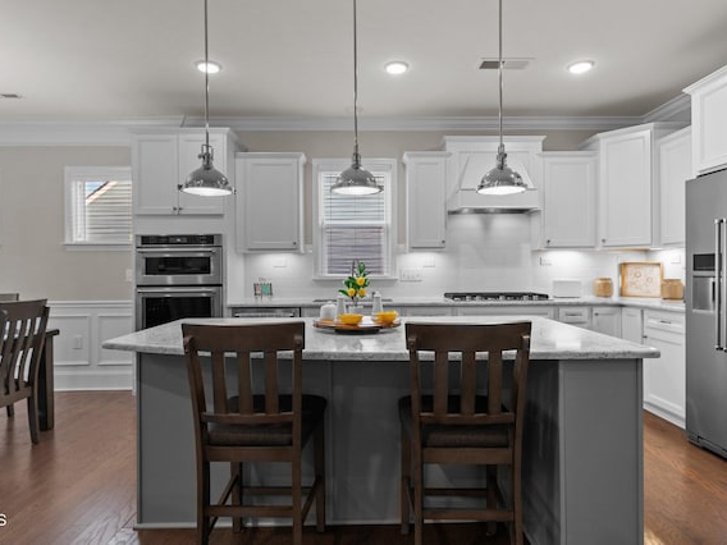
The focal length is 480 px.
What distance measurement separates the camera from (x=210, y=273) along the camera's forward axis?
14.7ft

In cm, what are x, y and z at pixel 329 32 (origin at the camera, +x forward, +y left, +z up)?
(329, 23, 163)

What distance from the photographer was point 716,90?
3196 millimetres

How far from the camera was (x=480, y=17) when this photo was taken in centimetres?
308

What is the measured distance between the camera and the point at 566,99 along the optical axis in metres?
4.53

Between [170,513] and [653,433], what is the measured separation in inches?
133

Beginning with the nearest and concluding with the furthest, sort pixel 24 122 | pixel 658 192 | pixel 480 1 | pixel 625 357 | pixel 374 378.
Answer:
pixel 625 357, pixel 374 378, pixel 480 1, pixel 658 192, pixel 24 122

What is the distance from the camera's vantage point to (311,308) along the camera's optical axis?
4.53m

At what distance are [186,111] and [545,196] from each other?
3711 mm

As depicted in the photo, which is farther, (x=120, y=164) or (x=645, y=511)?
(x=120, y=164)

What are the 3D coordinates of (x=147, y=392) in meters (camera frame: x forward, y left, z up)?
(2.35, 1.04, -0.58)

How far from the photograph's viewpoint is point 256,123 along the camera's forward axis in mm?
5068

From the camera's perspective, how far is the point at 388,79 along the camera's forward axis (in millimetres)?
4059

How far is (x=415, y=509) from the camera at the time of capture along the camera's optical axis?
180cm

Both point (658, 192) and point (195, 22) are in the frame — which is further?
point (658, 192)

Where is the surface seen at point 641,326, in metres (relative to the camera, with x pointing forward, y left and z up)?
(4.09, -2.40, -0.47)

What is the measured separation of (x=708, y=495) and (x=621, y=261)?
9.61 feet

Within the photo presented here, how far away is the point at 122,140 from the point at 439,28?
146 inches

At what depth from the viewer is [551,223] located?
4789 millimetres

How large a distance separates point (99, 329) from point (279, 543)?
154 inches

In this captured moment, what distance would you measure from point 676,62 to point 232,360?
3963 millimetres

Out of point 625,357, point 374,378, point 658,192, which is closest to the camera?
point 625,357

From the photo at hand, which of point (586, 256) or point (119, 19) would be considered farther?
point (586, 256)
